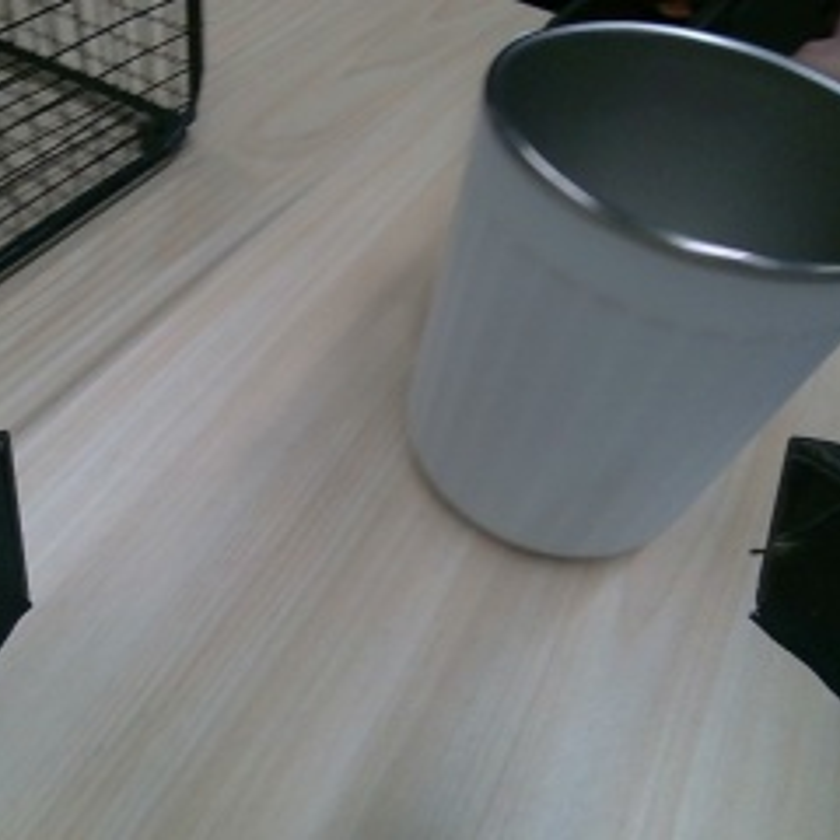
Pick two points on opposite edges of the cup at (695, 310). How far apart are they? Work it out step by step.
Real size ≈ 7.5 cm
Opposite edges: (450, 250), (838, 345)
Size in the image = √((838 − 450)² + (345 − 250)²) = 399 px
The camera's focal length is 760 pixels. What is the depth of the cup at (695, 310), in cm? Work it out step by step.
Distance from the camera = focal length × real size / size in the image = 760 × 7.5 / 399 = 14.3 cm
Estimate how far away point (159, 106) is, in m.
0.30
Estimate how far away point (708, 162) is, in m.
0.18
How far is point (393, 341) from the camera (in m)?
0.24
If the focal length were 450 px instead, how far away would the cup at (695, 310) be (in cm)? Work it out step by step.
Distance from the camera = focal length × real size / size in the image = 450 × 7.5 / 399 = 8.5 cm
